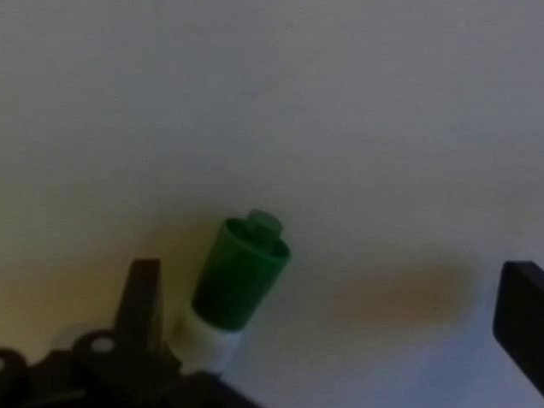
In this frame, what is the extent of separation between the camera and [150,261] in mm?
150

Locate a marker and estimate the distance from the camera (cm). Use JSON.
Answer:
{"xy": [239, 277], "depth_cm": 15.2}

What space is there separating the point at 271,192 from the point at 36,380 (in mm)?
74

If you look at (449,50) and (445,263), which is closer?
(449,50)

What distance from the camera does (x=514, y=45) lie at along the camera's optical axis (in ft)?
0.49

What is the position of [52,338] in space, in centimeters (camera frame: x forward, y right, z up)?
(17.0, -6.1, -3.7)

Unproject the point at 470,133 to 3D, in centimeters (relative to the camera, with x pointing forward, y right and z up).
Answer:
(15.8, 4.8, 1.7)

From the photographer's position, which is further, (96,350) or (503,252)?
(503,252)

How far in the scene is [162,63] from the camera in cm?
14.5

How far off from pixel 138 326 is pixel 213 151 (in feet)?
0.16

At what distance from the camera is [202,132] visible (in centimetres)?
15.2

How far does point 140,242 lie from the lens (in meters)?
0.16

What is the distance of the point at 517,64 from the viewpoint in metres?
0.15

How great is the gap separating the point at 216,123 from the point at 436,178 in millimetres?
57

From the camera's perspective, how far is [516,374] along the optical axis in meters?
0.19

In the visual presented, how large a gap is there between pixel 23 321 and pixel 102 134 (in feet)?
0.19

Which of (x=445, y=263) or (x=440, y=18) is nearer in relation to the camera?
(x=440, y=18)

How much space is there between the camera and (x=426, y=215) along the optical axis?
165mm
